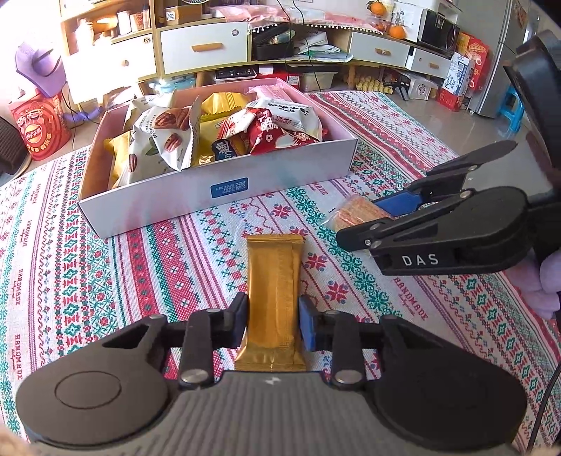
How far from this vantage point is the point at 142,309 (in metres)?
0.164

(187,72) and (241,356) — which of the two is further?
(187,72)

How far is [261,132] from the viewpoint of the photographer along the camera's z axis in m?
0.194

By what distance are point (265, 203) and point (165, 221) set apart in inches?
3.50

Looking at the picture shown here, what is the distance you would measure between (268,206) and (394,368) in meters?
0.182

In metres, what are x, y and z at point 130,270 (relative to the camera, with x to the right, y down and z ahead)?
(-0.111, 0.023, 0.182)

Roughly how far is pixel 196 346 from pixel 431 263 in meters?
0.101

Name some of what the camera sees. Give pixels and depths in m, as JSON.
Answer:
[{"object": "box", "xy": [224, 196], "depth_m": 0.215}, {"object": "cloth", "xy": [105, 266], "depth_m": 0.182}, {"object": "bar", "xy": [274, 301], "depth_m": 0.145}]

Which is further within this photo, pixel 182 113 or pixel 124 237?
pixel 124 237

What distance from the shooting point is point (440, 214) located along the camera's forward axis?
114mm

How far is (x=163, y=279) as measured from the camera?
179 mm

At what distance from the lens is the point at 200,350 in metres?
0.072

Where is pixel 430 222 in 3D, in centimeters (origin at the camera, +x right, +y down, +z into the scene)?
(7.5, -0.8, 10.9)

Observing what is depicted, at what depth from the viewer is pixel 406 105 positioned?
1330mm

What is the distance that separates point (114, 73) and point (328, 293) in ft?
3.695

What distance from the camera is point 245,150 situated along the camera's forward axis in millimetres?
221

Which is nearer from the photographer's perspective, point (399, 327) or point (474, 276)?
point (399, 327)

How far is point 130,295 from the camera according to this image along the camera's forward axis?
16.9 cm
